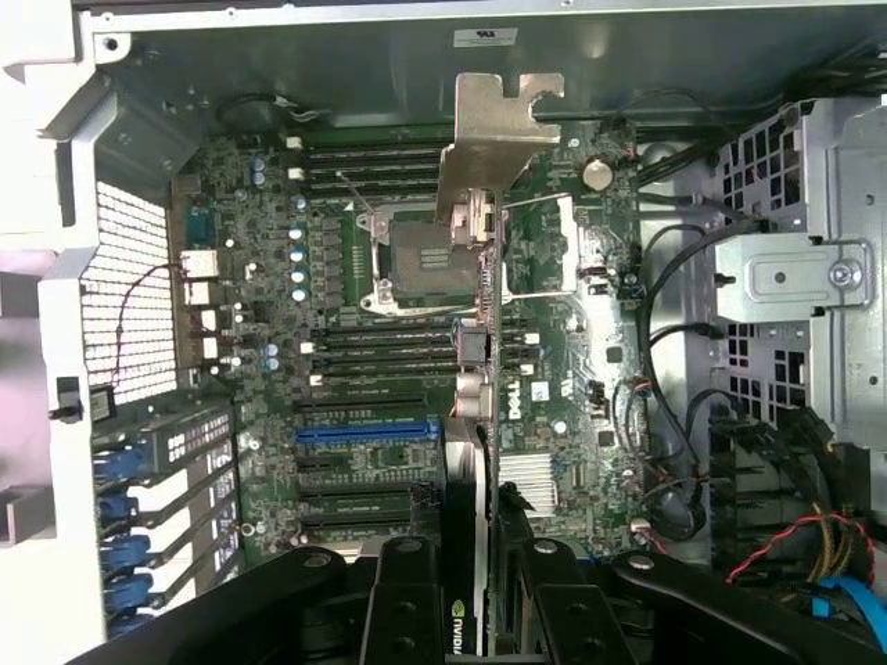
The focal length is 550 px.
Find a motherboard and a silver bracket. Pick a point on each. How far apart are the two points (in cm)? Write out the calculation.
Motherboard: pixel (334, 311), depth ≈ 37.1 cm
Silver bracket: pixel (780, 277), depth ≈ 29.6 cm
Gap in the image plane ≈ 25.9 cm
Depth gap = 37.1 - 29.6 = 7.5 cm
Total distance = √(gap in the image plane² + depth gap²) = √(25.9² + 7.5²) = 27.0 cm
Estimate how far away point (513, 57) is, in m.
0.281
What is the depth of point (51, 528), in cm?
38.2
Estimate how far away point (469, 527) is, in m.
0.135
